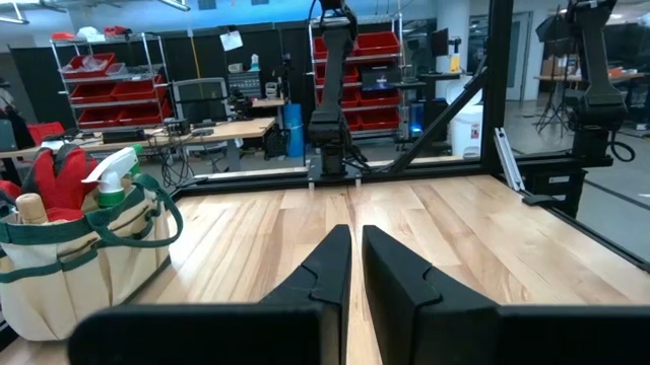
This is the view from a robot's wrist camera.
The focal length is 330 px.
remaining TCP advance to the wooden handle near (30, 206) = 19.2 centimetres
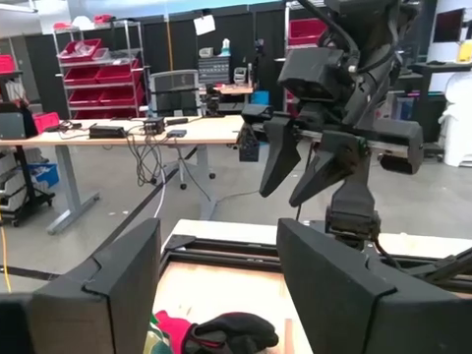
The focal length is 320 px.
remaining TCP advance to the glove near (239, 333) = 25.5 centimetres
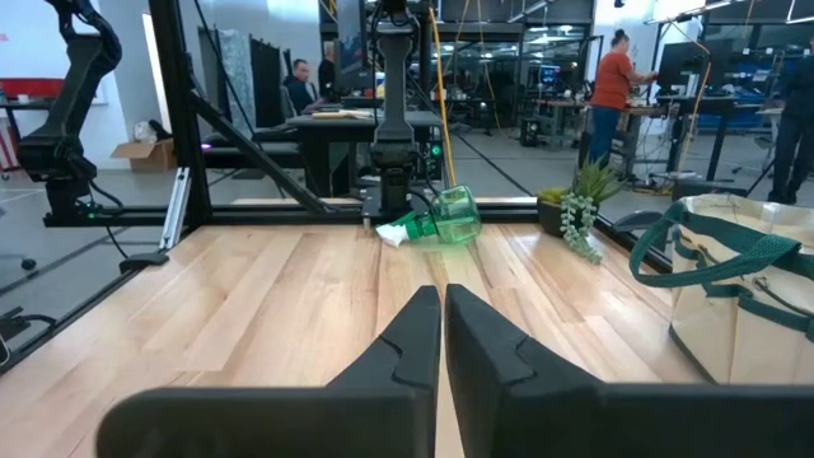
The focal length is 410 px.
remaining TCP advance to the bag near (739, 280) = 16.7 centimetres
